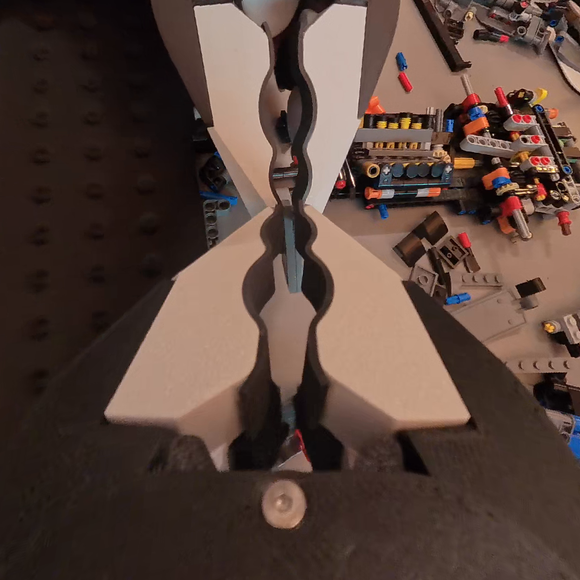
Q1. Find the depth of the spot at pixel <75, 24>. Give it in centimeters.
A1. Approx. 19.7 cm

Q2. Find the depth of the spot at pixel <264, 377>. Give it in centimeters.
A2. Approx. 7.6 cm

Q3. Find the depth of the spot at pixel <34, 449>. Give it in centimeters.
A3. Approx. 6.2 cm

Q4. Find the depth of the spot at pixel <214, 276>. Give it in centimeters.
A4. Approx. 9.6 cm

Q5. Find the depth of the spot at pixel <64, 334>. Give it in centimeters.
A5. Approx. 16.5 cm

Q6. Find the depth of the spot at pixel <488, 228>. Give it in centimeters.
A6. Approx. 25.1 cm

